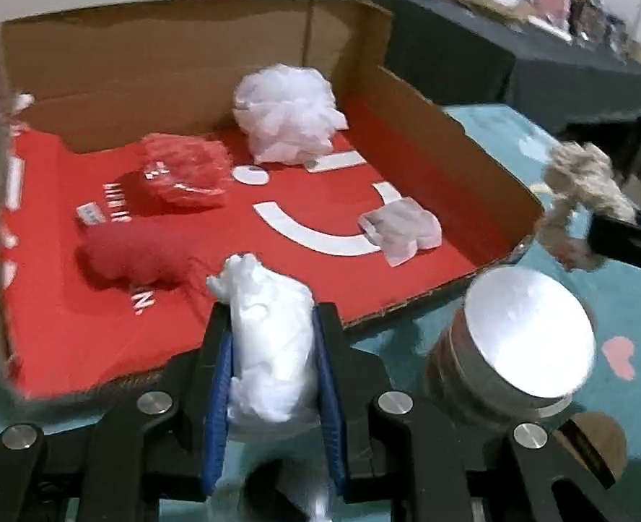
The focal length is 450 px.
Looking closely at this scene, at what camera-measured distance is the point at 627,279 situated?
0.37m

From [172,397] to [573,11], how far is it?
1.68 m

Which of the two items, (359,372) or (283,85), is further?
(283,85)

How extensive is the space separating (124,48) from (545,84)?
89.6 centimetres

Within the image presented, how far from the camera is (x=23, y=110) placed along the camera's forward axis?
0.978ft

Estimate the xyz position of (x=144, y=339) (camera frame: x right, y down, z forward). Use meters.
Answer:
(-0.102, 0.048, 0.246)

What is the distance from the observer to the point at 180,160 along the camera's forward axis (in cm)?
30.2

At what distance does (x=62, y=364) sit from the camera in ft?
0.67

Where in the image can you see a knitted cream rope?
[577, 183]

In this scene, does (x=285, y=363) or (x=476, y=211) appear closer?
(x=285, y=363)

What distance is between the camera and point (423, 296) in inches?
10.24

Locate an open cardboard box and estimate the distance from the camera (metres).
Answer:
(159, 60), 0.337 metres

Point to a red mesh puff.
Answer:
(185, 171)

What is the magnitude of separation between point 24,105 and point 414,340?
1.098 feet

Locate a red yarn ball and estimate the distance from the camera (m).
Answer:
[130,251], 0.255 m

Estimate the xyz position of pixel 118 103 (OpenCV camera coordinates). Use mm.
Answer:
(-177, -136, 345)

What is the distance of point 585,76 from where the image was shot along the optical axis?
0.93m

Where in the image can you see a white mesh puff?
(286, 110)

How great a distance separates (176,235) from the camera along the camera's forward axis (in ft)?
0.92

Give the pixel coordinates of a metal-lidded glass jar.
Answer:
[521,342]

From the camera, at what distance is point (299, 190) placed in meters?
0.38

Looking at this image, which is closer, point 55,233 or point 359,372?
point 359,372

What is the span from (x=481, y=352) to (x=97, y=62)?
349 millimetres
